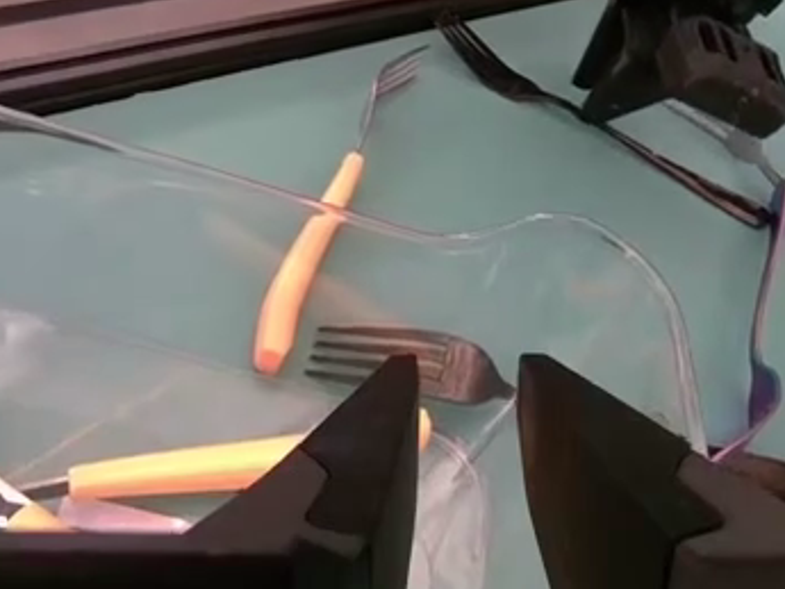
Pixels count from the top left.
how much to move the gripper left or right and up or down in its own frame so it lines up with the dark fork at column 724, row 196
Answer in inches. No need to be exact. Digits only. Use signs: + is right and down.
[6, 2]
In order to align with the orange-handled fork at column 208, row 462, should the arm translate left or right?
left
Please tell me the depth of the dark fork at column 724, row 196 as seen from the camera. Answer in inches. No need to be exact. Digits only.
15
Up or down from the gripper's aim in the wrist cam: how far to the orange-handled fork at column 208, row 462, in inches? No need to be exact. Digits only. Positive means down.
3
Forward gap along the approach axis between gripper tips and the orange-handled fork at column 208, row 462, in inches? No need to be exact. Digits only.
3
